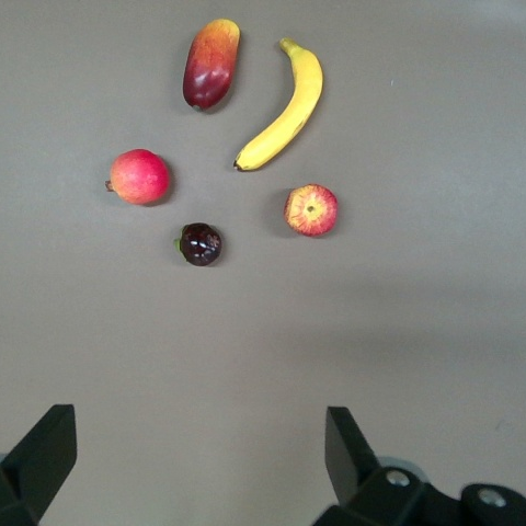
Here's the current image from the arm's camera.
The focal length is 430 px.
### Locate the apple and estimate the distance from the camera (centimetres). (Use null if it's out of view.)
column 311, row 209, 55.6 cm

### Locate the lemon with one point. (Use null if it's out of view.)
null

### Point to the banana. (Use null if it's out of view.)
column 298, row 111

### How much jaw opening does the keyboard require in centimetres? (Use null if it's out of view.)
null

